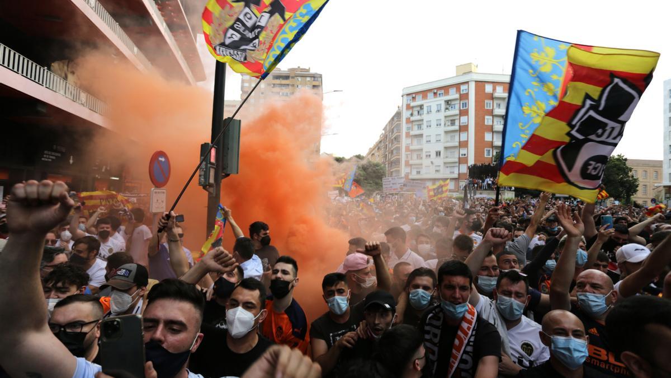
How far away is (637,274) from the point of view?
3062mm

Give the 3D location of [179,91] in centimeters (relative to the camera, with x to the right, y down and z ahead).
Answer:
(-569, -356, 1392)

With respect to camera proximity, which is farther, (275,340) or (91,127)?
(91,127)

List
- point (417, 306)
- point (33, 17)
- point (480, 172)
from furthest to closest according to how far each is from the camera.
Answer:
point (480, 172)
point (33, 17)
point (417, 306)

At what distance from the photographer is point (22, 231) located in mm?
1184

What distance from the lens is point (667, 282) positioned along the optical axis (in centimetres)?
262

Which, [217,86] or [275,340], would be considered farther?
[217,86]

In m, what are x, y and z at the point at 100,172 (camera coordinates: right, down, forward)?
(-9.24, -0.64, 15.00)

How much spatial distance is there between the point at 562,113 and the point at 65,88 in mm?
12581

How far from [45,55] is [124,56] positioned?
2.23m

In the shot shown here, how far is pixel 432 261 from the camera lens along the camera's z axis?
5.38 metres

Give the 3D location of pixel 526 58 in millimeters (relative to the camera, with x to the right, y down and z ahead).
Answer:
(2196, -1498, 4379)

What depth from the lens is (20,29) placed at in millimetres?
10734

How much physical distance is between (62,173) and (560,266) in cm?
1456

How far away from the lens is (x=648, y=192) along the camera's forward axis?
70812 millimetres

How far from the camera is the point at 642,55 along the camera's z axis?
3.85 m

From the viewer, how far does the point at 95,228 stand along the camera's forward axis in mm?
6984

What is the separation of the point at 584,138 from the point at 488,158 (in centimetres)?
5814

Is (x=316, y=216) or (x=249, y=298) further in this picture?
(x=316, y=216)

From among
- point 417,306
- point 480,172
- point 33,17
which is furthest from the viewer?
point 480,172

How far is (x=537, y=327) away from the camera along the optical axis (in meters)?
2.97

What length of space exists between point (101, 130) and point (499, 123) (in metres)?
57.2

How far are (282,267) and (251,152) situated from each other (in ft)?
26.1
